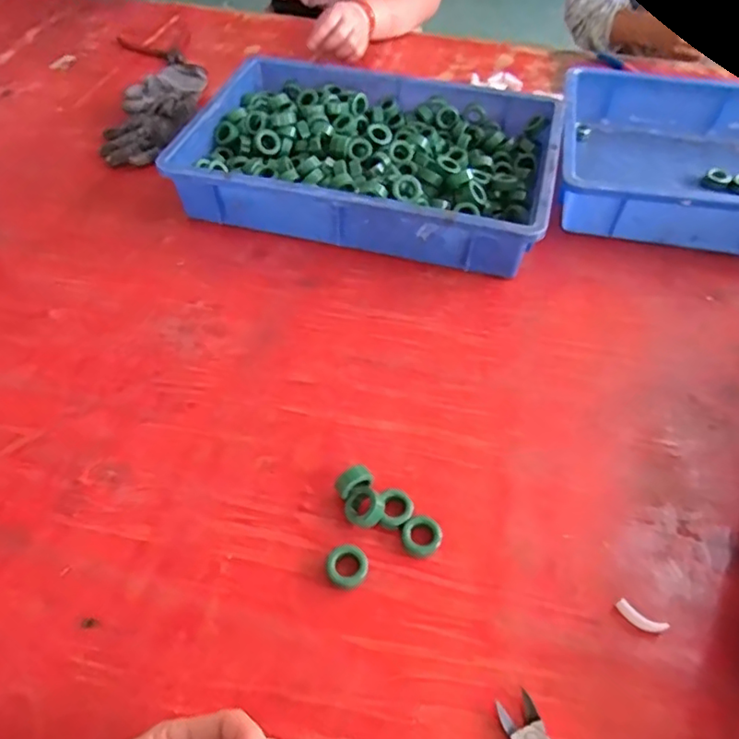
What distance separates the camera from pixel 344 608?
0.426 meters

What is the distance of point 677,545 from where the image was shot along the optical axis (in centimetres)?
45.6

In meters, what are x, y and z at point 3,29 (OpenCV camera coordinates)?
(-0.651, -0.604, 1.029)

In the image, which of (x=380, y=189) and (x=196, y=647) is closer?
(x=196, y=647)

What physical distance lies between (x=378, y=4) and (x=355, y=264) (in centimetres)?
63.0

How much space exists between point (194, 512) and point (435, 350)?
0.894 feet

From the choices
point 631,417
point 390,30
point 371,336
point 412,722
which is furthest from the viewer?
point 390,30

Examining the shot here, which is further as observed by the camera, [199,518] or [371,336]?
[371,336]

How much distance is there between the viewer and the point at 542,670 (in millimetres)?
400

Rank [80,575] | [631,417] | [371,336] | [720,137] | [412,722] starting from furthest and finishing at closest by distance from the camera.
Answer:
[720,137] > [371,336] > [631,417] > [80,575] > [412,722]

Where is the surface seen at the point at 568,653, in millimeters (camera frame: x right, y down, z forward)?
(140, 200, 407)

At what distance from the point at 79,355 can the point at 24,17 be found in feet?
2.898

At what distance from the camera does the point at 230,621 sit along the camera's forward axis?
1.375ft

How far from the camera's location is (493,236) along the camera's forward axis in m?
0.597

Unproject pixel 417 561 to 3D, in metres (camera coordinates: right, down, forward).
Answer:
(0.037, 0.148, 0.447)

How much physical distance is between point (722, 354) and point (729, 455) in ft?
0.407

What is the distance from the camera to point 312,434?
516 millimetres

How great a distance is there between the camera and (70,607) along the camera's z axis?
1.396ft

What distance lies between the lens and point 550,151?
0.668m

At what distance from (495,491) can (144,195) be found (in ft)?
1.895

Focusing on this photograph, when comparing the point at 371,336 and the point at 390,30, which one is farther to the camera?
the point at 390,30

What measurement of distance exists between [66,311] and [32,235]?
0.155m

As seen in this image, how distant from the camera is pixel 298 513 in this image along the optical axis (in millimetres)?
470
